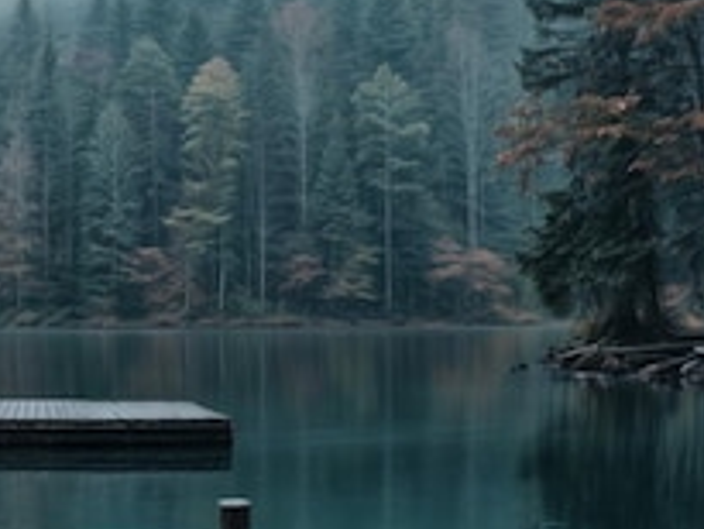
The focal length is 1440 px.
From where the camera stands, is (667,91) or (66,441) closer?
(66,441)

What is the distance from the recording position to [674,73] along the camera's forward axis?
4041 cm

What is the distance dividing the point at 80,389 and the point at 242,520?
2389 cm

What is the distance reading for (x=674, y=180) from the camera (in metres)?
39.0

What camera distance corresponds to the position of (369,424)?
88.8 ft

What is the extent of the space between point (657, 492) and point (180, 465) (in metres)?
6.52

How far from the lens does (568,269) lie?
42373mm

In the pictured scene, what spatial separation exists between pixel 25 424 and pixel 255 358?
1178 inches

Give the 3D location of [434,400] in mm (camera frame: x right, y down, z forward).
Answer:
(1777, 3044, 32777)

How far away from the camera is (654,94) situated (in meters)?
40.0

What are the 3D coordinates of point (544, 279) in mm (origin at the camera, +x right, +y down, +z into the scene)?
(5347, 509, 43006)

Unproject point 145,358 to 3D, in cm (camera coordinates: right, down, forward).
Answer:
(-711, 325, 4951)

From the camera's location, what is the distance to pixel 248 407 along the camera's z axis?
3038cm

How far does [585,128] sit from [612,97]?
88.5 inches

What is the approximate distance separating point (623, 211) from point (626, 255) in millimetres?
1217

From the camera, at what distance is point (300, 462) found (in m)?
21.1

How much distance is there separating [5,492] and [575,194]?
27.3 m

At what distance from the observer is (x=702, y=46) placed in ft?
136

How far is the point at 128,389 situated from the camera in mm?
33613
